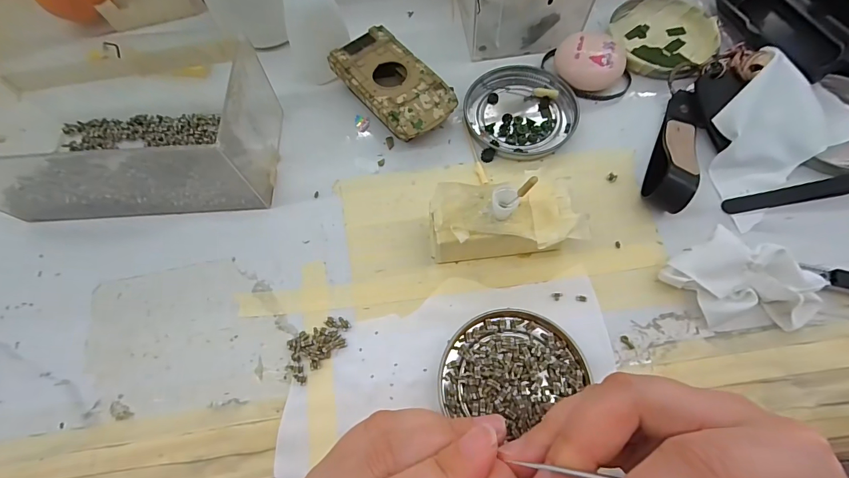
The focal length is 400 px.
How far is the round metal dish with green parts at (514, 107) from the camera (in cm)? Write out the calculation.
Edge pixels: (462, 111), (579, 112)
Real size ≈ 8.5 cm
Size in the image = √((579 − 462)² + (112 − 111)²) = 117 px
Depth = focal length × real size / size in the image = 400 × 8.5 / 117 = 29.1 cm
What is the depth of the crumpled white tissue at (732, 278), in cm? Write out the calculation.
Edge pixels: (694, 246), (800, 327)
Real size ≈ 7.4 cm
Size in the image = √((800 − 694)² + (327 − 246)²) = 133 px
Depth = focal length × real size / size in the image = 400 × 7.4 / 133 = 22.3 cm
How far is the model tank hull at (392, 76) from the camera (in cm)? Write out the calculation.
Edge pixels: (354, 39), (438, 126)
Real size ≈ 8.8 cm
Size in the image = √((438 − 354)² + (126 − 39)²) = 121 px
Depth = focal length × real size / size in the image = 400 × 8.8 / 121 = 29.1 cm
